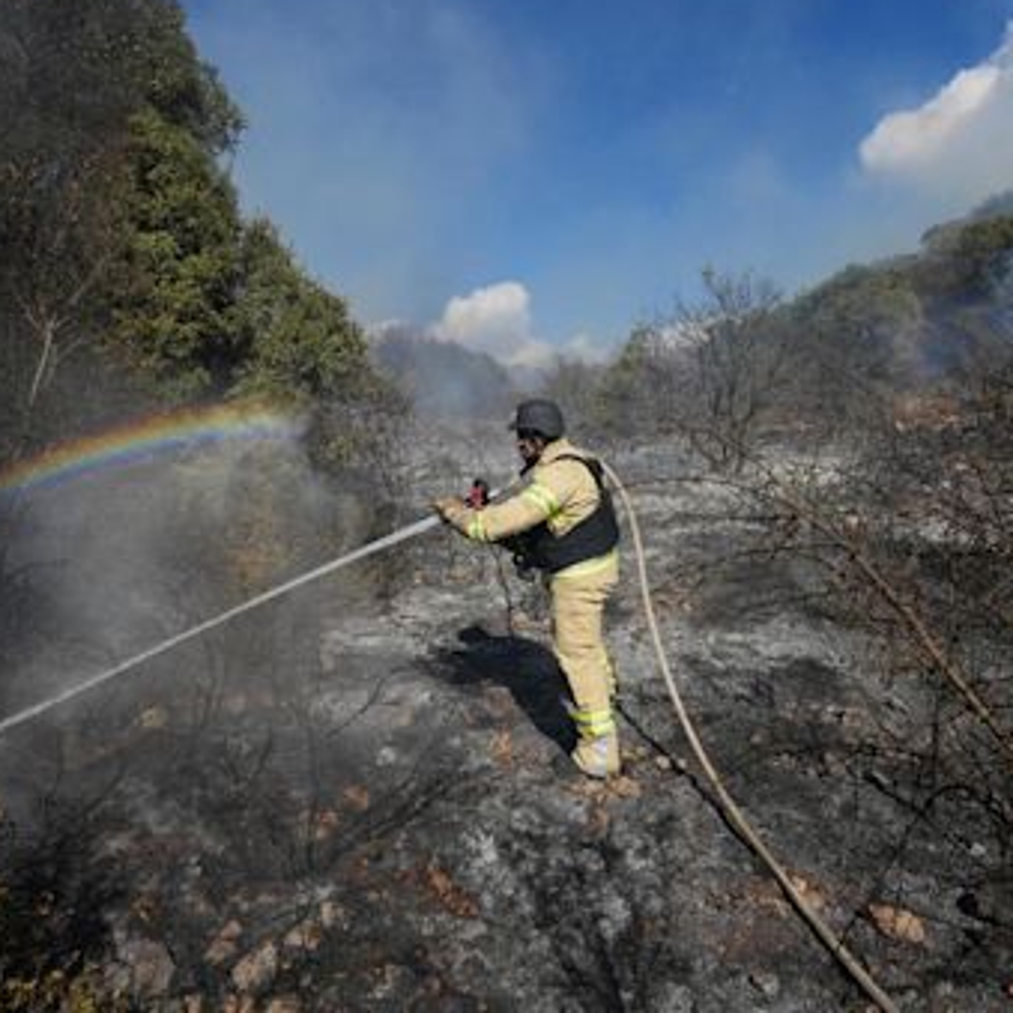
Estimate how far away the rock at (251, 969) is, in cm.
342.8
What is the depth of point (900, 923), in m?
3.47
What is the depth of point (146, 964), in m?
3.47
